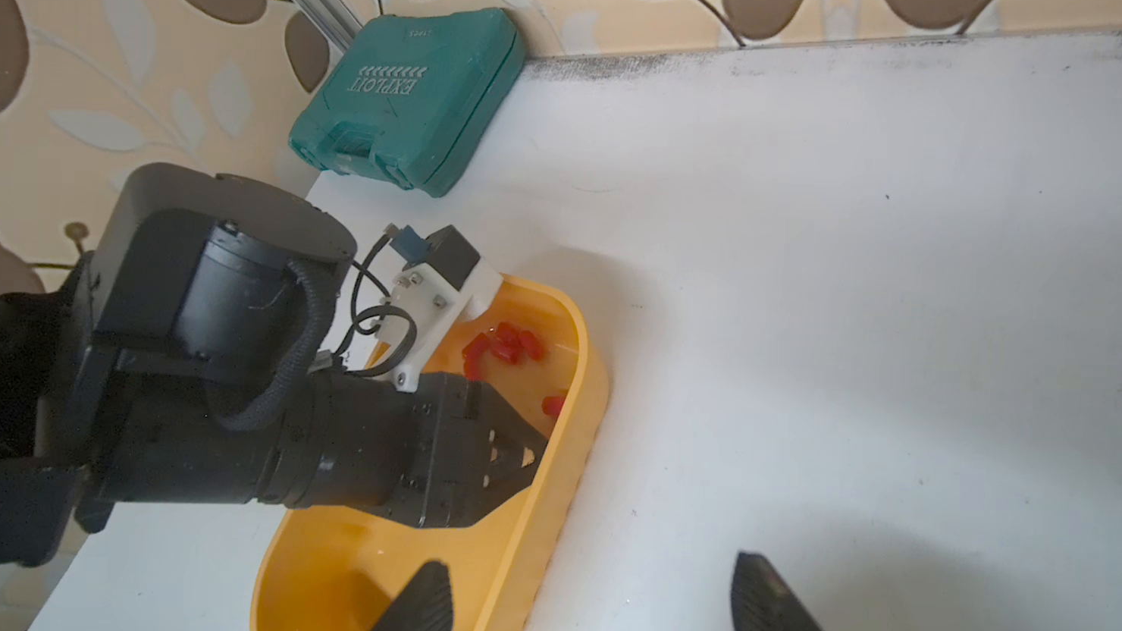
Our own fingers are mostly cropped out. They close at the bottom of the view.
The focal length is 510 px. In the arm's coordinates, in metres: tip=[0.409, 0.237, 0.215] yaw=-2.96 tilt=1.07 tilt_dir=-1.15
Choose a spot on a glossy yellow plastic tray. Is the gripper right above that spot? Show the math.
Glossy yellow plastic tray: pixel (341, 558)
Going straight down, the gripper lands at: (749, 623)
Offset right in the image ≈ -0.259 m
Offset up in the image ≈ 0.035 m
Image right, in the arm's axes = (cos(yaw), sin(yaw)) = (cos(-2.96), sin(-2.96)) = (-0.984, -0.181)
Image up, in the arm's axes = (-sin(yaw), cos(yaw)) = (0.181, -0.984)
Move = offset right × image right + offset up × image up = -0.259 × (-0.984, -0.181) + 0.035 × (0.181, -0.984) = (0.261, 0.012) m
Goal = tip + move = (0.409, 0.237) + (0.261, 0.012) = (0.670, 0.249) m
Length of the move = √(0.261² + 0.012²) = 0.261 m
Lined up (within 0.02 m)? 0.261 ≥ 0.02, so no
